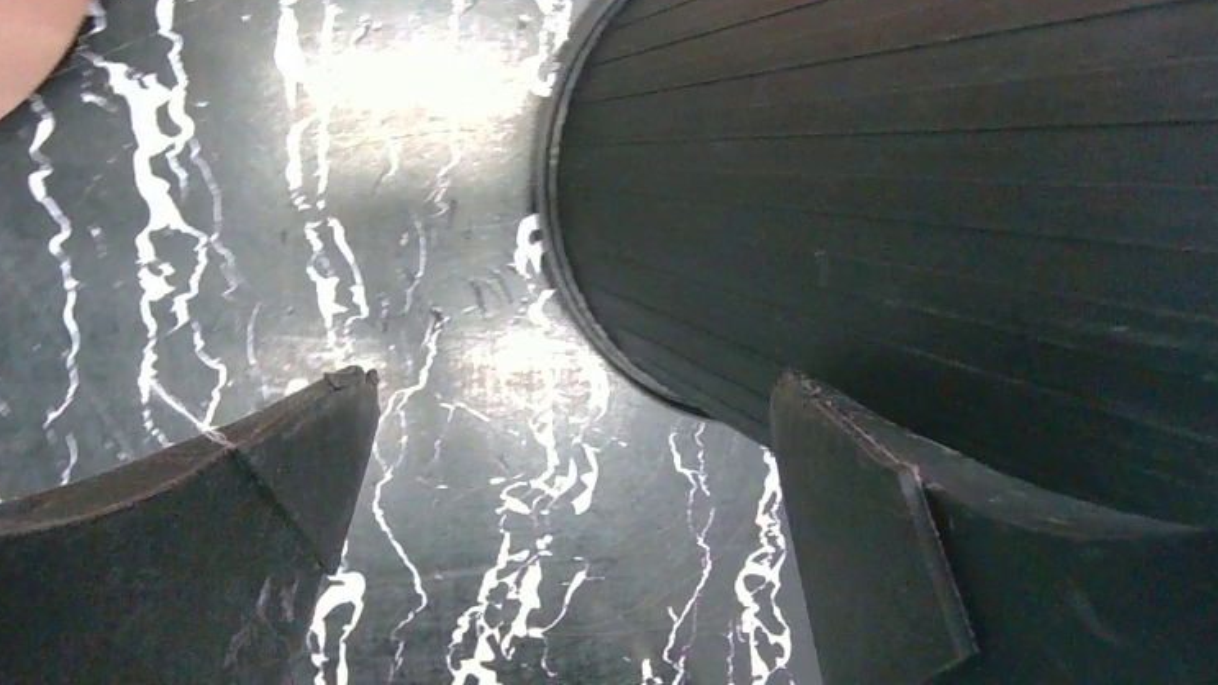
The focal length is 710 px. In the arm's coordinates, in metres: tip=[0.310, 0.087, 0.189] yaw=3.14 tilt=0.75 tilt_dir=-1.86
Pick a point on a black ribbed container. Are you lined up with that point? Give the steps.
Black ribbed container: pixel (997, 102)
Going straight down, the gripper lands at: (484, 278)
Error right in the picture ≈ 0.064 m
Error up in the picture ≈ 0.054 m
Picture right, in the arm's axes = (cos(yaw), sin(yaw)) = (cos(3.14), sin(3.14)) = (-1.000, 0.002)
Picture up, in the arm's axes = (-sin(yaw), cos(yaw)) = (-0.002, -1.000)
Move = error right · picture right + error up · picture up = 0.064 · (-1.000, 0.002) + 0.054 · (-0.002, -1.000) = (-0.064, -0.054) m
Goal = tip + move = (0.310, 0.087) + (-0.064, -0.054) = (0.246, 0.033) m
Distance to move = √((-0.064)² + (-0.054)²) = 0.084 m
Lined up (within 0.02 m)? 0.084 ≥ 0.02, so no
